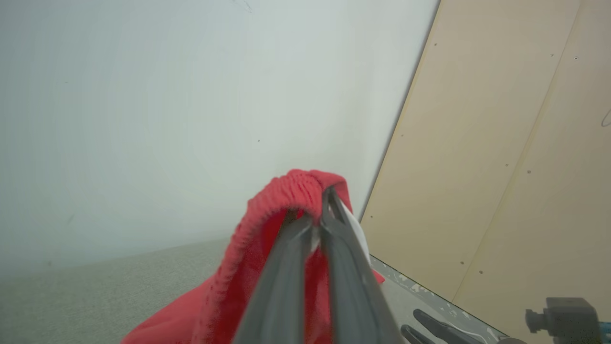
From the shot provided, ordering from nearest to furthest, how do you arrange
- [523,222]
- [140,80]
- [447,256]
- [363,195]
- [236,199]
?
1. [140,80]
2. [236,199]
3. [523,222]
4. [447,256]
5. [363,195]

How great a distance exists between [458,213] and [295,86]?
818 mm

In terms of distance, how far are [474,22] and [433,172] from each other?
62.1 centimetres

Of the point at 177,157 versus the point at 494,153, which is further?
the point at 494,153

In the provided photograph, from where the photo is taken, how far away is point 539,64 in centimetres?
77.3

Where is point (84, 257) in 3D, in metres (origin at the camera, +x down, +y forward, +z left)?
(0.156, 0.454, 0.458)

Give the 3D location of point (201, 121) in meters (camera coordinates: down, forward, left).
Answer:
(-0.145, 0.548, 0.251)

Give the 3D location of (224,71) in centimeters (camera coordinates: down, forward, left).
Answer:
(-26.3, 54.7, 19.6)

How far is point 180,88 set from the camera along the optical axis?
49.2 centimetres

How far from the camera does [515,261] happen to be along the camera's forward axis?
82.6 cm

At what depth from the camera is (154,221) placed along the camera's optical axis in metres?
0.54

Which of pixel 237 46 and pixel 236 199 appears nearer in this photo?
pixel 237 46

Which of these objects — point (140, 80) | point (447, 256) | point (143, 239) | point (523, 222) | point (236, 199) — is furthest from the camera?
point (447, 256)

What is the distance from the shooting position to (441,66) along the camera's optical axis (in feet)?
3.24

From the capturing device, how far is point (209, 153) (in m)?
0.59

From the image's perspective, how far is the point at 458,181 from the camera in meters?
0.95

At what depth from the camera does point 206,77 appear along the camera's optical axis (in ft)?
1.72

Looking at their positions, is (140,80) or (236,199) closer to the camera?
(140,80)

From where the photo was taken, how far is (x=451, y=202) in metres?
0.96

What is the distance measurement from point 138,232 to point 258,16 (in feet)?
1.94

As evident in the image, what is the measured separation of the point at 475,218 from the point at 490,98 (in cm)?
46.9

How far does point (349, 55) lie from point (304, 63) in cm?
23.5

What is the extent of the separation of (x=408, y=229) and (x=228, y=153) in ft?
2.82
